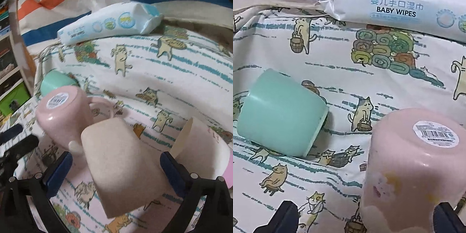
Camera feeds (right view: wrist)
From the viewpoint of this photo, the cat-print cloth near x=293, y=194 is 200 millimeters away.
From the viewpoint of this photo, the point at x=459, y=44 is 213 millimeters away.
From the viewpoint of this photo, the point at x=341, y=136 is 290 millimeters away.
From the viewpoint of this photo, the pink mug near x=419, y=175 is 122 millimeters away.
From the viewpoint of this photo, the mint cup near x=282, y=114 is 232 millimeters away.
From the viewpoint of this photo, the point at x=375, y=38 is 235 millimeters away.
